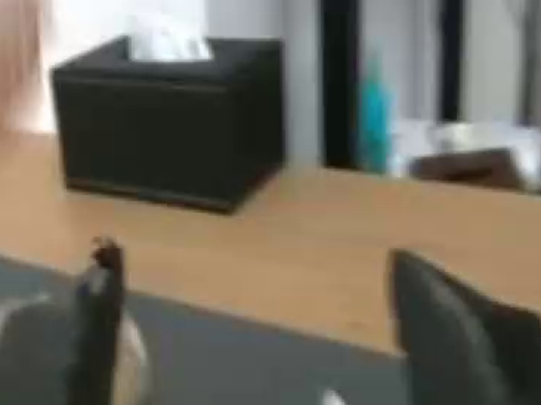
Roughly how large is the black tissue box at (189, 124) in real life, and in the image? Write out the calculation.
True size: about 22.6 cm
Edge pixels: (57, 123), (283, 126)
Size in pixels = sqrt((283 - 57)^2 + (126 - 123)^2) = 226 px
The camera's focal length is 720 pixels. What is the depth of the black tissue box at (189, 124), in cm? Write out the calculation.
Distance = focal length * true size / size in pixels = 720 * 22.6 / 226 = 72.0 cm
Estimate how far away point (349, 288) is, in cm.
53.6
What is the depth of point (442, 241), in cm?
58.0
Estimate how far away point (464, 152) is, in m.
1.023
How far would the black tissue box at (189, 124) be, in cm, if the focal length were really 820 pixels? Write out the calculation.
Distance = focal length * true size / size in pixels = 820 * 22.6 / 226 = 82.0 cm
